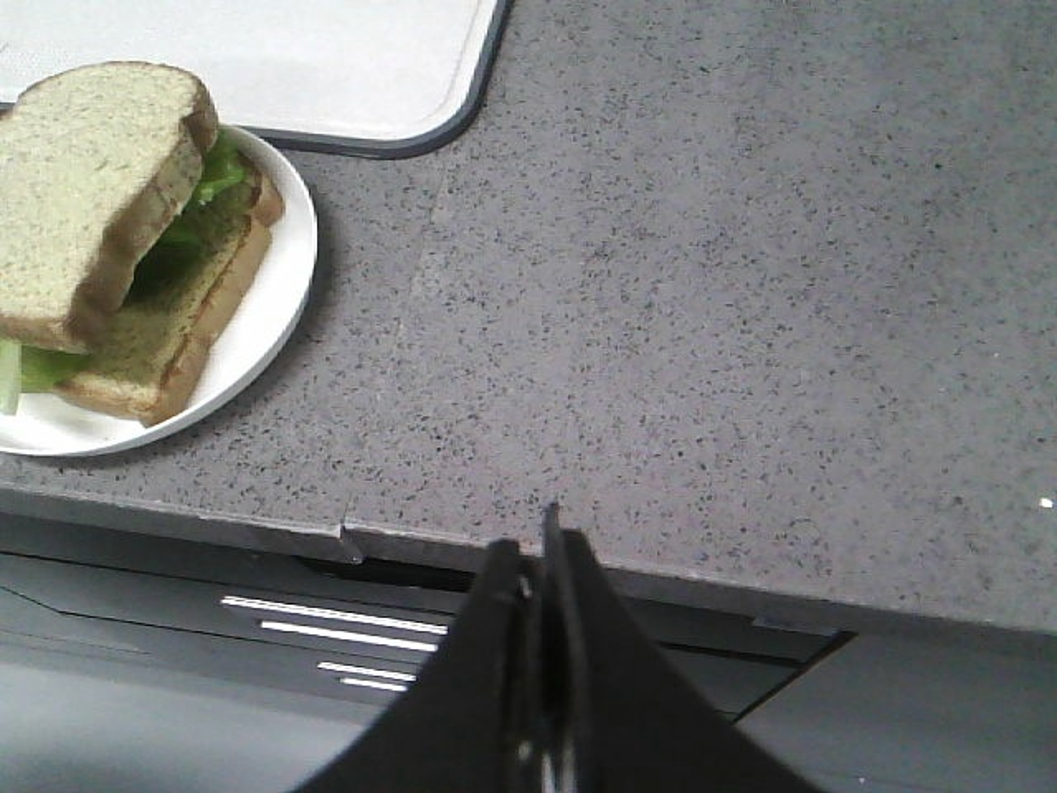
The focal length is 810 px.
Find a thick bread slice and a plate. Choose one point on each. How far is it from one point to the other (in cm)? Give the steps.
Thick bread slice: pixel (144, 372), depth: about 32.9 cm
Plate: pixel (50, 428), depth: about 33.9 cm
Difference in the image plane: about 4.9 cm
Depth difference = 33.9 - 32.9 = 1.0 cm
Total distance = sqrt(difference in the image plane^2 + depth difference^2) = sqrt(4.9^2 + 1.0^2) = 5.0 cm
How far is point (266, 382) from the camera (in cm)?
35.0
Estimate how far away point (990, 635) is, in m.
0.290
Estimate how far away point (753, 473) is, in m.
0.317
